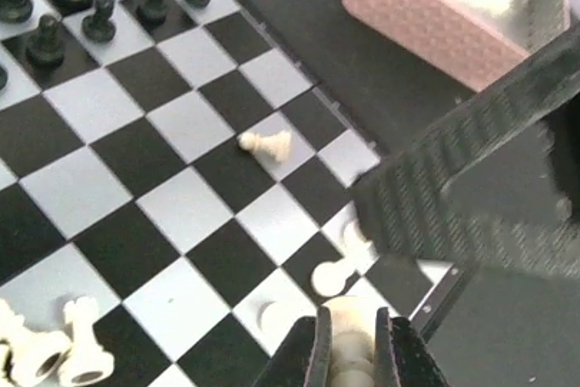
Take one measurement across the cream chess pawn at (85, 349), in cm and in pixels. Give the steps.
True span ~ 3.0 cm
Opposite edges: (85, 297), (85, 384)
Span in the image = 384 - 297 = 87 px
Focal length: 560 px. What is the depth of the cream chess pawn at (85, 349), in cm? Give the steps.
Depth = focal length * true span / span in the image = 560 * 3.0 / 87 = 19.3 cm
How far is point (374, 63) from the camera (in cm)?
39.2
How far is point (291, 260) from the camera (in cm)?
26.6
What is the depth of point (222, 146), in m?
0.279
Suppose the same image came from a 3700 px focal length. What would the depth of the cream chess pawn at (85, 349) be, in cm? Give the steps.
Depth = focal length * true span / span in the image = 3700 * 3.0 / 87 = 127.6 cm
